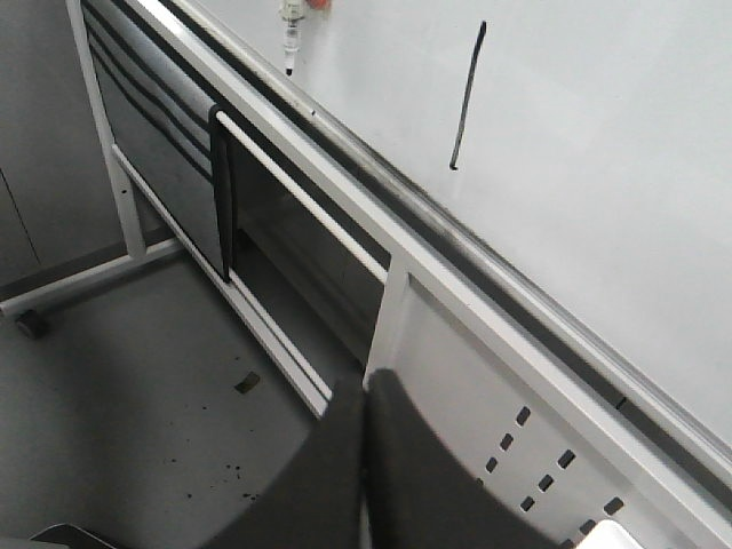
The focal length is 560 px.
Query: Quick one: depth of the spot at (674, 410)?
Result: around 297mm
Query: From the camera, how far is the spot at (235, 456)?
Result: around 1107mm
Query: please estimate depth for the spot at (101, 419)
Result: around 1122mm
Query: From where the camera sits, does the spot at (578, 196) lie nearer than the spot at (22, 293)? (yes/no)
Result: yes
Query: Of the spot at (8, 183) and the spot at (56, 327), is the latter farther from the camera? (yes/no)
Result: yes
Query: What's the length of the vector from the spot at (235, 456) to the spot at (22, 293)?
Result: around 579mm
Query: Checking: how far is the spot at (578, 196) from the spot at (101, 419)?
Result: around 1106mm
